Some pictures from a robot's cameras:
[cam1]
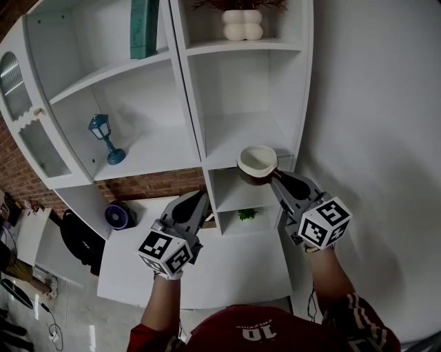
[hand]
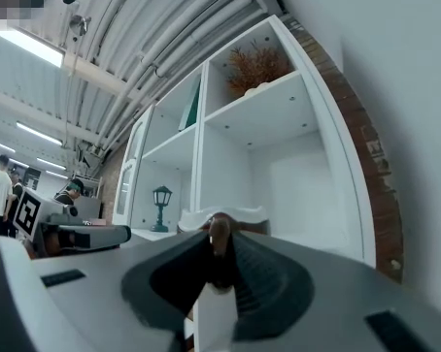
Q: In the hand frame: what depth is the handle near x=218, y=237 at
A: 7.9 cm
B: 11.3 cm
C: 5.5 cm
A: B
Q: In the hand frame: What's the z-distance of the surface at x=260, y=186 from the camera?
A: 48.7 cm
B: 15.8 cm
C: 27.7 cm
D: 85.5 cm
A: A
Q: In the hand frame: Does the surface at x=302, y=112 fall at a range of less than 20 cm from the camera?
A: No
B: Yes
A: A
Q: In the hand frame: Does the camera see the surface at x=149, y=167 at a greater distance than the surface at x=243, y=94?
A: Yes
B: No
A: A
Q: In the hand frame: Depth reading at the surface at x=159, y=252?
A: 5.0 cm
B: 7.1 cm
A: B
